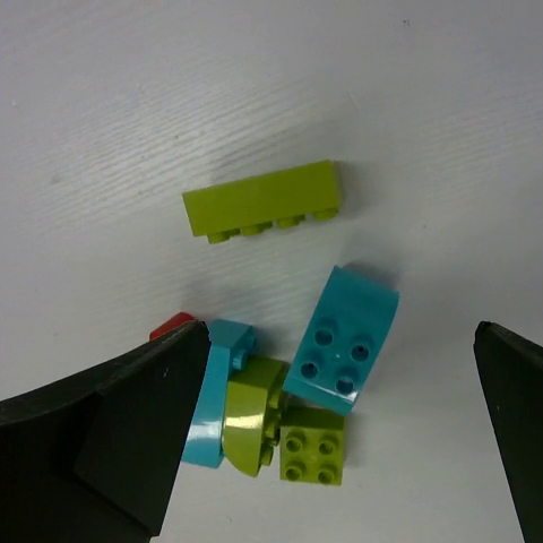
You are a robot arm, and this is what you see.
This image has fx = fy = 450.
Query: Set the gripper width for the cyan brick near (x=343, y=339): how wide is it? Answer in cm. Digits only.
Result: 3.1
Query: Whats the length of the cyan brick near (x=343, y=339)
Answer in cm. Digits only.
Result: 5.8
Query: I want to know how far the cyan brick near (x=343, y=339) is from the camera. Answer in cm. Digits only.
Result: 18.5
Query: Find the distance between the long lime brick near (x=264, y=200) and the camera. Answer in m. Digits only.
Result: 0.183
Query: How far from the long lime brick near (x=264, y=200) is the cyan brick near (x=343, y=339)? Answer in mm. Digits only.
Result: 66
